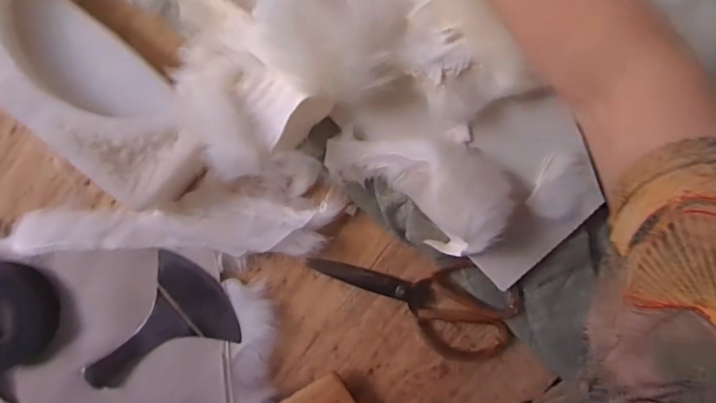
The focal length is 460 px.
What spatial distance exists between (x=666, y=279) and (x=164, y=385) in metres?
0.408

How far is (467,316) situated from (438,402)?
0.299ft

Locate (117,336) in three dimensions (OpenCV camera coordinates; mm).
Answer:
(-210, 119, 425)

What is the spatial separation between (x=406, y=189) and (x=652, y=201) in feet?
0.766

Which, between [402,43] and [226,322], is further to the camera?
[226,322]

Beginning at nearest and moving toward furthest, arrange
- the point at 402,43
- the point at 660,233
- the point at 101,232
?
the point at 660,233, the point at 402,43, the point at 101,232

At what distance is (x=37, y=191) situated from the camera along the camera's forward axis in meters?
0.434

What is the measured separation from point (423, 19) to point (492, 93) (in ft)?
0.268

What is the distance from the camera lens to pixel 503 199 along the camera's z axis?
37.3 centimetres

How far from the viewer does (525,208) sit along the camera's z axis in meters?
0.408

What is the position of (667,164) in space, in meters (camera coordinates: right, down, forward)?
(0.136, -0.016, 0.193)

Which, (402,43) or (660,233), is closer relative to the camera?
(660,233)

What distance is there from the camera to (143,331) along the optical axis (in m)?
0.422

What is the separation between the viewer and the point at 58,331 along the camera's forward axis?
0.425m

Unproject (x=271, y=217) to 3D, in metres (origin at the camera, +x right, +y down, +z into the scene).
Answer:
(-0.075, 0.014, 0.418)

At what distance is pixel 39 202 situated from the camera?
17.07 inches

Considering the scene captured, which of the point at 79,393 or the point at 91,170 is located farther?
the point at 79,393

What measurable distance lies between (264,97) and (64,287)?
0.243 m

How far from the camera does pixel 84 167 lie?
0.373 m

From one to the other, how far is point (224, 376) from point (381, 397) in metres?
0.150

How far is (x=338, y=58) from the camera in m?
0.341

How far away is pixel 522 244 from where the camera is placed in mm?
413

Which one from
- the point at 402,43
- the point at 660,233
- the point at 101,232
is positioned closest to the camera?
the point at 660,233
